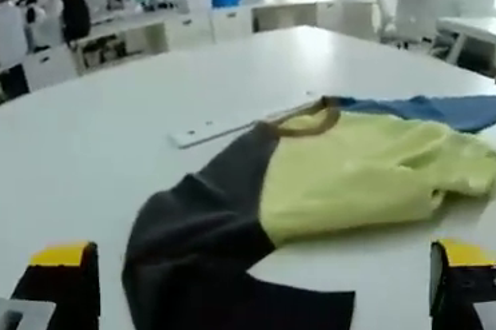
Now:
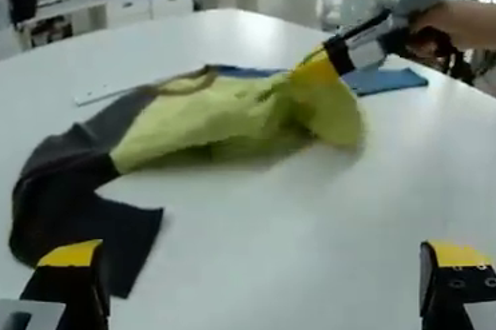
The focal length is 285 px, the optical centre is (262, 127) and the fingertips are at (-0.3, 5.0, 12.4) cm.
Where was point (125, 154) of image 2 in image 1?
[276, 220]
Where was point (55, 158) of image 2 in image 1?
[178, 226]
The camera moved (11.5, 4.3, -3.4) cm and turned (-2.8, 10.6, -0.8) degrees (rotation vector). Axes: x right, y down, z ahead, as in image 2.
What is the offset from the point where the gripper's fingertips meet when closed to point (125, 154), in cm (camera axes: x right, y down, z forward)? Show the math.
Same point in image 1: (276, 220)
Lens distortion: too large to triangulate
Depth: about 26.8 cm
Right of the camera: about -14.1 cm
Down from the camera: about 2.8 cm
Offset = (right, down, depth) - fingertips = (-14.1, 2.8, 26.8) - (-0.3, 5.0, 12.4) = (-13.8, -2.2, 14.4) cm
Between the fingers? no
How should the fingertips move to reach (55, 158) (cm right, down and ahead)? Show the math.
Same point in image 1: (178, 226)
Lens distortion: too large to triangulate
Depth: about 25.6 cm
Right of the camera: about -23.2 cm
Down from the camera: about 3.5 cm
Offset = (right, down, depth) - fingertips = (-23.2, 3.5, 25.6) - (-0.3, 5.0, 12.4) = (-22.9, -1.5, 13.2) cm
Between the fingers? no
